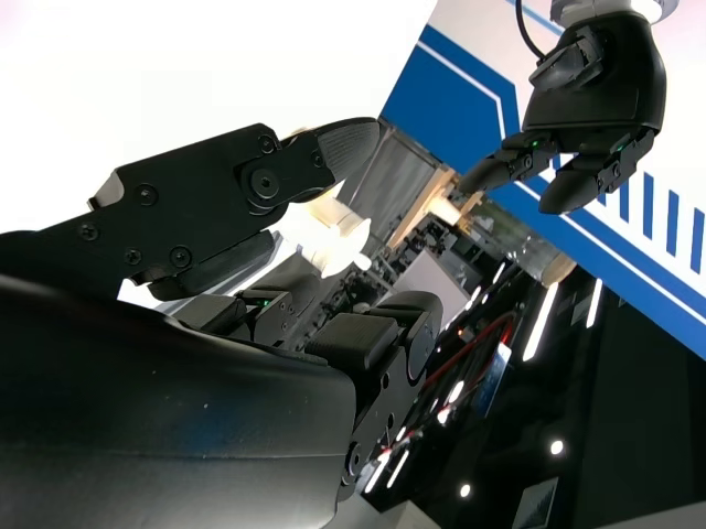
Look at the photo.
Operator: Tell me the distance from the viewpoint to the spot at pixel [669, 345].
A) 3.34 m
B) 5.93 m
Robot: A
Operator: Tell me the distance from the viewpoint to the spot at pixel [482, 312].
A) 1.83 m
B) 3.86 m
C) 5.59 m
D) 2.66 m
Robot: C
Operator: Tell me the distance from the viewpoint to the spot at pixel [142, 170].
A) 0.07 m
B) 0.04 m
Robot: A
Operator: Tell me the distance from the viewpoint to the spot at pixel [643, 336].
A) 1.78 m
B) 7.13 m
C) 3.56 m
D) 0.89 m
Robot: C
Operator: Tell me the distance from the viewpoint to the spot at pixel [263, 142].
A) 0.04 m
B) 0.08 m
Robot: B
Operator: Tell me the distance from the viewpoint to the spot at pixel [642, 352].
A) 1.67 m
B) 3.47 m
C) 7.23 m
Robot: B
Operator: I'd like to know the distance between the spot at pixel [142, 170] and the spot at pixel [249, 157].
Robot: 0.02 m.
